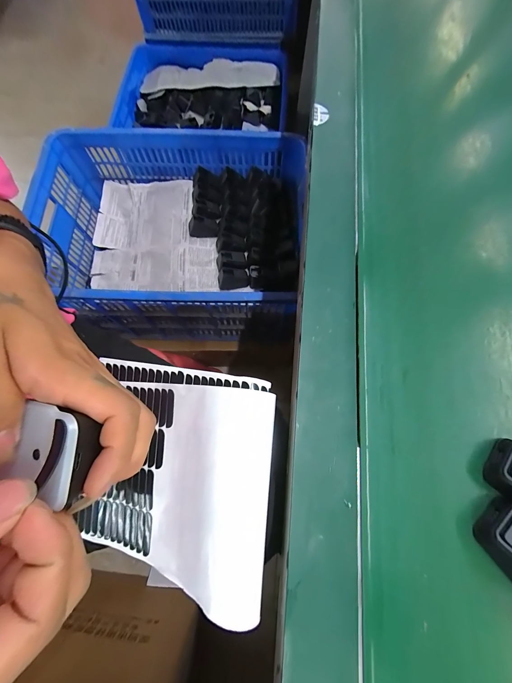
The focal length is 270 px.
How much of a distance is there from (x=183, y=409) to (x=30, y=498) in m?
0.15

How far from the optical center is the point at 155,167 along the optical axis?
2.249 feet

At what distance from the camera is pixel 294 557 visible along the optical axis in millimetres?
200

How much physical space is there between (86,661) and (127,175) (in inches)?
41.78

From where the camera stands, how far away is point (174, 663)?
0.52m

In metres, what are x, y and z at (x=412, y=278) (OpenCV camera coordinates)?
(1.028, -0.416, 1.755)

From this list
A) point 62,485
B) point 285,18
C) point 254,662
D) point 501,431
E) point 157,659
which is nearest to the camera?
point 62,485

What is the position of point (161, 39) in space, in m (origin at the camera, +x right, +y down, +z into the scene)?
(-0.378, -1.212, 1.075)

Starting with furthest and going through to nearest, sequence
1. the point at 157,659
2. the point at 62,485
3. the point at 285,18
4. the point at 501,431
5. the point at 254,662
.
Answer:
1. the point at 285,18
2. the point at 254,662
3. the point at 157,659
4. the point at 501,431
5. the point at 62,485

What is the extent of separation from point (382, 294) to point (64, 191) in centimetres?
197.0

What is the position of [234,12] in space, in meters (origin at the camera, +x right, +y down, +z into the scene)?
(-0.081, -1.244, 1.014)

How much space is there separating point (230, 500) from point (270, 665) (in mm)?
827

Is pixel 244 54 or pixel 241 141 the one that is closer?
pixel 241 141

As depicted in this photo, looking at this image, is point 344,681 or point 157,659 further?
point 157,659

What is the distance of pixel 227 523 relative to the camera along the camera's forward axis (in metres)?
0.21

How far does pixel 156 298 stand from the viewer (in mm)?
501

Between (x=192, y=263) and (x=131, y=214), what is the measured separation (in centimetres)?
22.3

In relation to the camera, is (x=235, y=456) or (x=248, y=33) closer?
(x=235, y=456)

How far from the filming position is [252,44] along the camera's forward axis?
1053mm

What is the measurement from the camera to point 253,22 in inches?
40.25

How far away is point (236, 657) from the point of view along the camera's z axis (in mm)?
690

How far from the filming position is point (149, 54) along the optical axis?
1085mm

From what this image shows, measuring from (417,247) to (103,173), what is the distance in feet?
5.47
